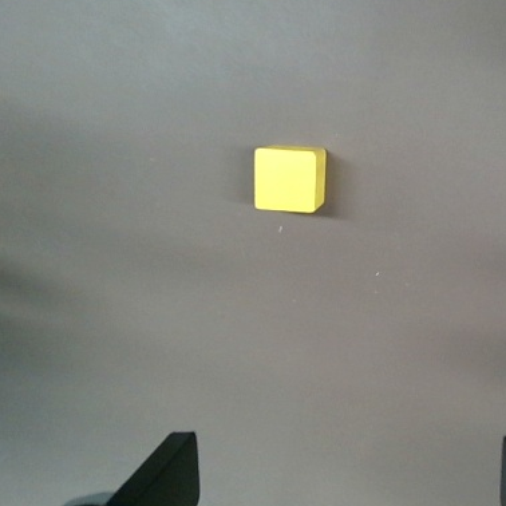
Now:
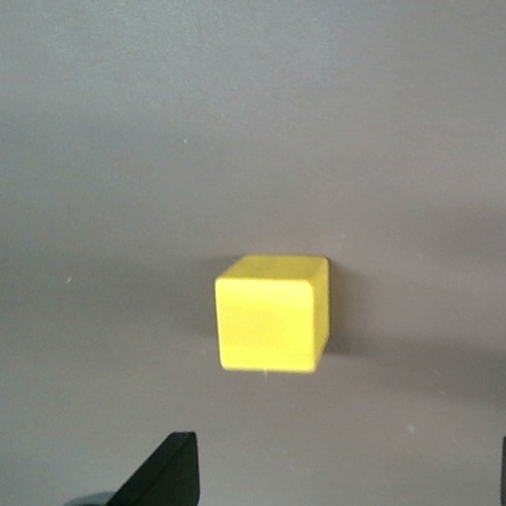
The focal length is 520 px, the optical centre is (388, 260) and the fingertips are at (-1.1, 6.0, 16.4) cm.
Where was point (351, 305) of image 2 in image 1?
[341, 183]
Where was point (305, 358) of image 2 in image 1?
[309, 203]
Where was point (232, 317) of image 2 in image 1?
[263, 173]
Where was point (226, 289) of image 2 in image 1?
[262, 154]
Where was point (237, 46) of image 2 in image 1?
[274, 6]
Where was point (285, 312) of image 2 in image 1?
[298, 172]
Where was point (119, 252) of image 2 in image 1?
[187, 140]
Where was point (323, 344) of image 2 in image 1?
[321, 200]
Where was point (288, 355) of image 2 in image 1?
[298, 202]
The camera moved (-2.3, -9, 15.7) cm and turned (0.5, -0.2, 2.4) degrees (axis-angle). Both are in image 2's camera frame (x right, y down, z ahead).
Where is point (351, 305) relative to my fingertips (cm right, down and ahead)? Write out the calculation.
Match in image 1: (341, 183)
Lens distortion: small
Corrected for the turn = (341, 183) rotated by (-0.5, 0.2, -2.4) degrees = (340, 190)
Shift in y = 190 - 305 = -115 px
Pixels from centre = 190 - 260 = -70 px
Depth = (focal length * move down - pixels from centre * move ahead) / shift = (520 * (-9) - (-70) * 15.7) / (-115) = (-4680 - (-1099)) / (-115) = -3581 / (-115) = 31.1 cm
Right of the camera = (x - centre x) * depth / focal length = (351 - 388) * 31.1 / 520 = -2.2 cm
Down from the camera = (y - centre y) * depth / focal length = (305 - 260) * 31.1 / 520 = 2.7 cm
Offset = (right, down, depth) - fingertips = (-2.2, 2.7, 31.1) - (-1.1, 6.0, 16.4) = (-1.1, -3.3, 14.7) cm
Between the fingers? no
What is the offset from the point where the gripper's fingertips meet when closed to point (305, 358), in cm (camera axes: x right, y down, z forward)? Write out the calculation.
Match in image 1: (309, 203)
Lens distortion: small
Corrected for the turn = (309, 203) rotated by (-0.5, 0.2, -2.4) degrees = (309, 211)
Shift in y = 211 - 358 = -147 px
Pixels from centre = 211 - 260 = -49 px
Depth = (focal length * move down - pixels from centre * move ahead) / shift = (520 * (-9) - (-49) * 15.7) / (-147) = (-4680 - (-769.3)) / (-147) = -3910.7 / (-147) = 26.6 cm
Right of the camera = (x - centre x) * depth / focal length = (305 - 388) * 26.6 / 520 = -4.2 cm
Down from the camera = (y - centre y) * depth / focal length = (358 - 260) * 26.6 / 520 = 5.0 cm
Offset = (right, down, depth) - fingertips = (-4.2, 5.0, 26.6) - (-1.1, 6.0, 16.4) = (-3.1, -1.0, 10.2) cm
Between the fingers? no
